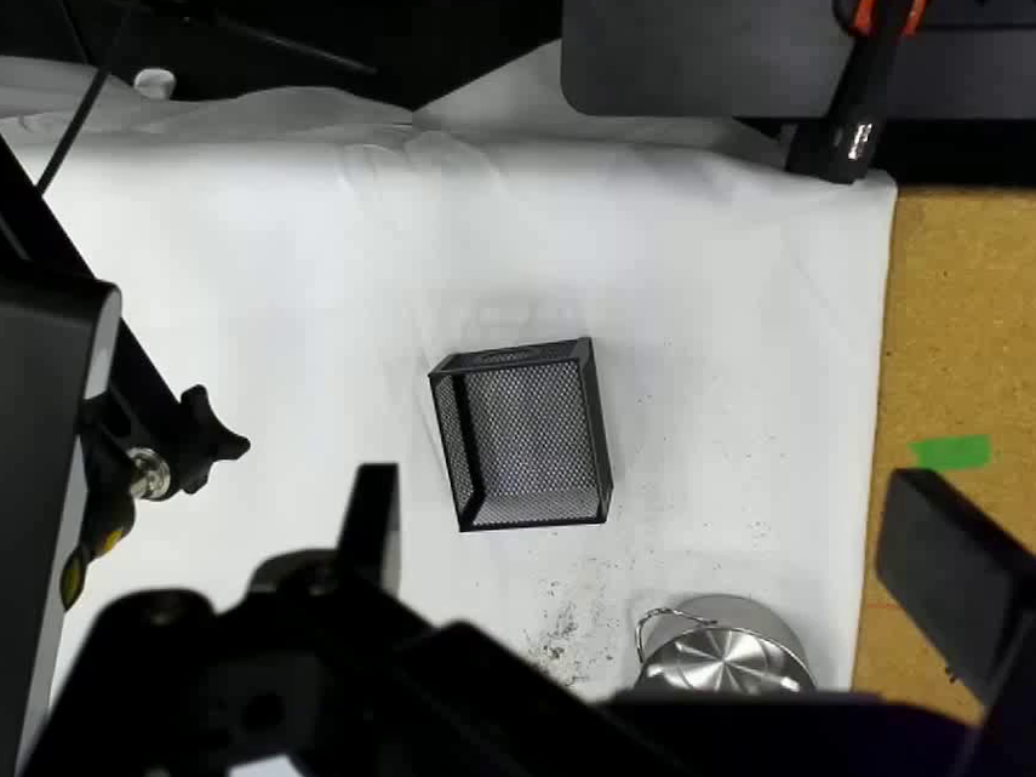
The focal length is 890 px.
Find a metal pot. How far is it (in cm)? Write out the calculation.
Pixel: (719, 644)
Opposite edges: (636, 644), (801, 644)
Span in the image = 801 - 636 = 165 px
True span ≈ 11.4 cm
Depth = focal length · true span / span in the image = 890 · 11.4 / 165 = 61.5 cm
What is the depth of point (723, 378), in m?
0.598
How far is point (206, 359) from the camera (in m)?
0.687
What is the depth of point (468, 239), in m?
0.614
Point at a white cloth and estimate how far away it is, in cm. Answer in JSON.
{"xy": [337, 238], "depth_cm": 63.7}
